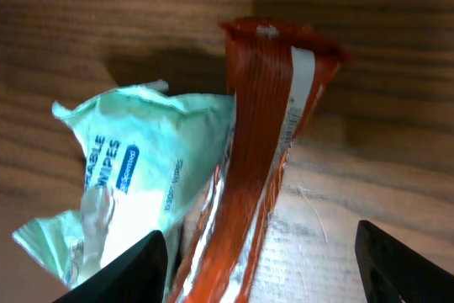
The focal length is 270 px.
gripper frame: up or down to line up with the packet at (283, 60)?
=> up
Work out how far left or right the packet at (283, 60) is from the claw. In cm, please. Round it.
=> right: 1
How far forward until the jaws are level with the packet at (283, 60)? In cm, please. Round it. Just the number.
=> 3
